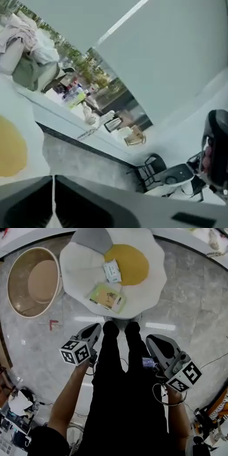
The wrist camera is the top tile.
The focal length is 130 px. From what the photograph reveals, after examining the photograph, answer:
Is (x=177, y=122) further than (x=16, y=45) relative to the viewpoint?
Yes

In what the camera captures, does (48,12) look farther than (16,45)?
Yes

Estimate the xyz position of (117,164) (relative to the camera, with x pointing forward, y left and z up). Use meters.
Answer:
(2.357, -0.095, -0.867)

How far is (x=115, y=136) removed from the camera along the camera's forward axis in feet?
5.94

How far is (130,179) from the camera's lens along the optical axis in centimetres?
254.1

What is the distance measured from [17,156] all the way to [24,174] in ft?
0.35

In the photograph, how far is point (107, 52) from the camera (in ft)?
3.54

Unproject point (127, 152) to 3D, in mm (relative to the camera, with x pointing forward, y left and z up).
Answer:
(2255, -233, -624)

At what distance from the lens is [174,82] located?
1.73 metres

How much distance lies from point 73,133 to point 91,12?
1.10 meters

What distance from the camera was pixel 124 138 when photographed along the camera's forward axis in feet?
6.84

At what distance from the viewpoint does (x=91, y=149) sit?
5.687 ft

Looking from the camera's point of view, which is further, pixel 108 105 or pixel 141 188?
pixel 141 188

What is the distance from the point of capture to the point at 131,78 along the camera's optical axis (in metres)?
1.40

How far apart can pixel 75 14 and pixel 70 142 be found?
1251mm

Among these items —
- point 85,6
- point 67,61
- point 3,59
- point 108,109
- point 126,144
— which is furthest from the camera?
point 126,144

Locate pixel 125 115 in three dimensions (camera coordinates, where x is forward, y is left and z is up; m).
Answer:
(1.992, -0.162, -0.025)

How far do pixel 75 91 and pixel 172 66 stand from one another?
1.14 metres

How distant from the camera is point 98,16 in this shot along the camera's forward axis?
33.08 inches

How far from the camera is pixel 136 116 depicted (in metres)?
2.13

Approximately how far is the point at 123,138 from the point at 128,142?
0.525ft

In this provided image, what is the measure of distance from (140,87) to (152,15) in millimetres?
729

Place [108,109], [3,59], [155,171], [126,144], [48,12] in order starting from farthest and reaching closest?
[155,171] > [126,144] > [108,109] > [48,12] > [3,59]
